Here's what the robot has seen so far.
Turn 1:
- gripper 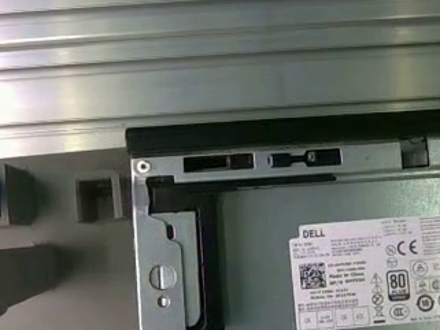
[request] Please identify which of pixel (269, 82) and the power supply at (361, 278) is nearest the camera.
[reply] Between pixel (269, 82) and the power supply at (361, 278), the lens is nearest to the power supply at (361, 278).
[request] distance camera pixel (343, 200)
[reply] In camera coordinates, pixel (343, 200) has a depth of 8.6 in.
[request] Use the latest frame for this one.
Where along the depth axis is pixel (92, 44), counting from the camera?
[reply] Along the camera's viewing axis, pixel (92, 44) is 15.1 in out.
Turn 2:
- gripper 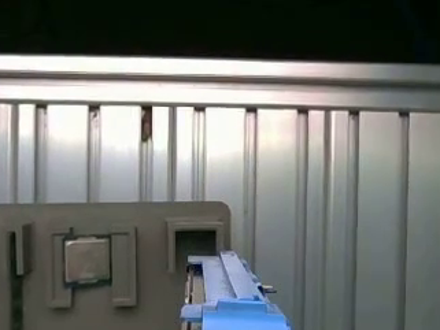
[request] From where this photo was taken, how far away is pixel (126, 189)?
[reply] Relative to the camera, pixel (126, 189) sits at a depth of 16.1 in.
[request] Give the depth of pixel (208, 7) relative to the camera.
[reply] The scene depth at pixel (208, 7) is 49.4 in.
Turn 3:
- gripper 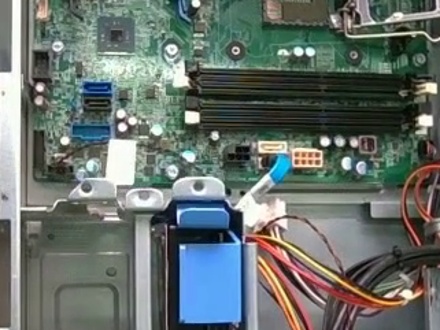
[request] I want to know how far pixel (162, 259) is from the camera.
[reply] From the viewpoint of this photo, pixel (162, 259) is 7.0 in away.
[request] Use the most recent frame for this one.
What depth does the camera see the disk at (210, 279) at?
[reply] Seen from the camera, the disk at (210, 279) lies at a depth of 6.9 in.
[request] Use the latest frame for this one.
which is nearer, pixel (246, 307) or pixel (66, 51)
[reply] Of the two, pixel (246, 307) and pixel (66, 51), the one nearest the camera is pixel (246, 307).
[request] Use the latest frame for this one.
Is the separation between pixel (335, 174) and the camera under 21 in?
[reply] yes
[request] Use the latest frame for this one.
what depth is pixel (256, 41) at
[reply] Pixel (256, 41) appears at a camera distance of 13.4 in.
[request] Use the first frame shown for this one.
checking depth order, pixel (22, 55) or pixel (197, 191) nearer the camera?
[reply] Between pixel (22, 55) and pixel (197, 191), the lens is nearest to pixel (197, 191).
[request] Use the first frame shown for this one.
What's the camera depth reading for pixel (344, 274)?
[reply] Looking through the camera, pixel (344, 274) is about 8.5 in away.
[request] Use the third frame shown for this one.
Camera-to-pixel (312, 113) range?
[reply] Pixel (312, 113) appears at a camera distance of 13.0 in.
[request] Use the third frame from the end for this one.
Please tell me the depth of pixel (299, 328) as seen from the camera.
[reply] Measured from the camera, pixel (299, 328) is 8.4 in away.
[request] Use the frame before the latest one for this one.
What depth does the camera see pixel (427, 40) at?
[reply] Along the camera's viewing axis, pixel (427, 40) is 50.9 in out.
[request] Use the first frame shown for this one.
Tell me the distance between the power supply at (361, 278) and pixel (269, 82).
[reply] The power supply at (361, 278) and pixel (269, 82) are 7.9 in apart.
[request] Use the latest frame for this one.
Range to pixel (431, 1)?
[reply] Along the camera's viewing axis, pixel (431, 1) is 13.5 in out.
